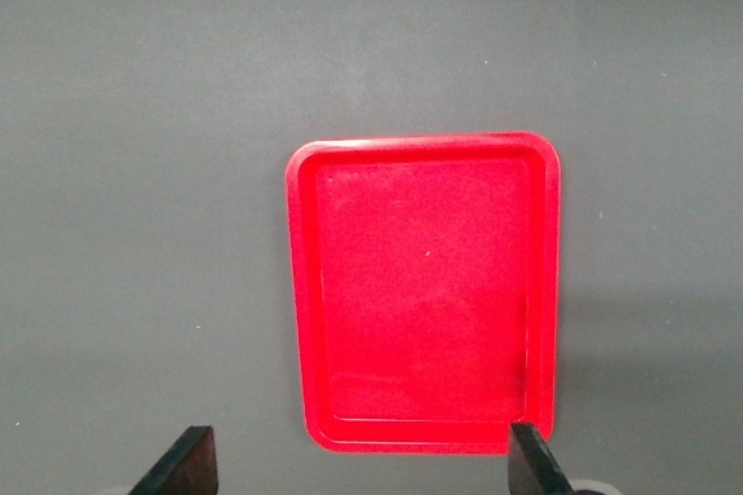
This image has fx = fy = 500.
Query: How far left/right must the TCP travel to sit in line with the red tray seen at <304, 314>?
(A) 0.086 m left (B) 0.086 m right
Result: A
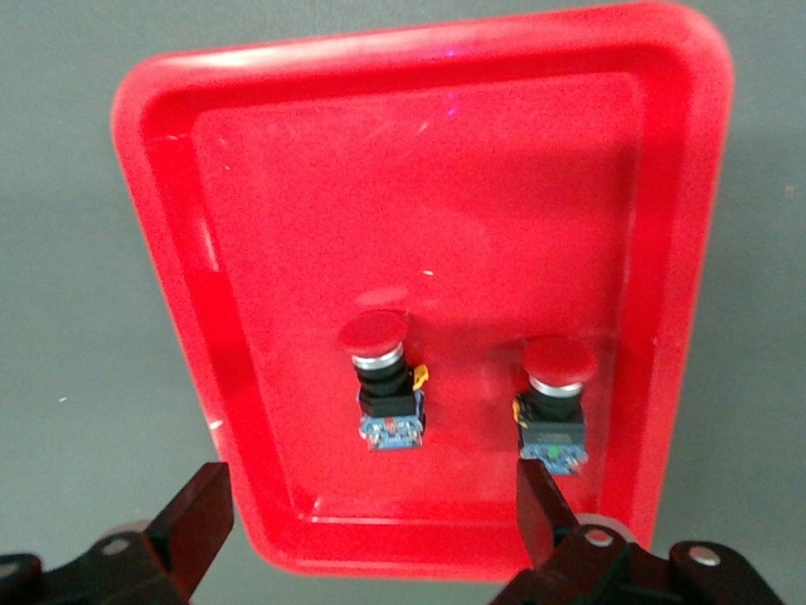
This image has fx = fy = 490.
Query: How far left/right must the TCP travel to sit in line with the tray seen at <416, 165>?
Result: 0.015 m right
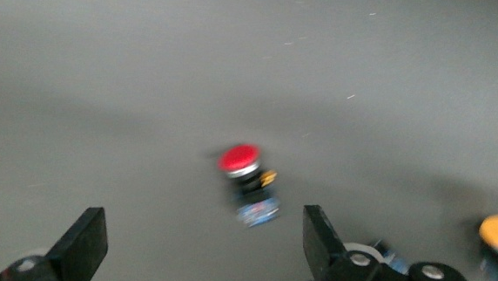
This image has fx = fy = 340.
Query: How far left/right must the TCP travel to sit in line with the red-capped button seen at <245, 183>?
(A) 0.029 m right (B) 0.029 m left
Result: A
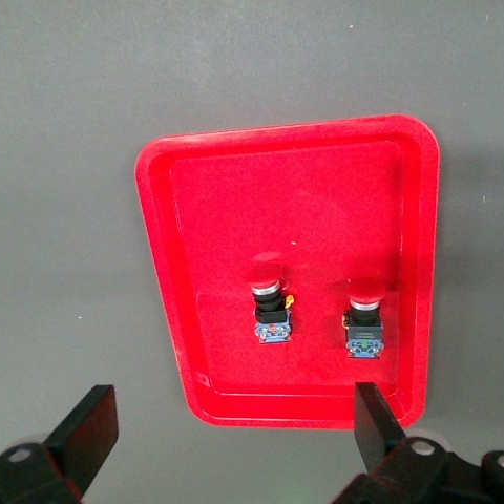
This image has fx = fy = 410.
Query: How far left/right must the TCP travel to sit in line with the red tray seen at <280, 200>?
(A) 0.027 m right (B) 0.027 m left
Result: A
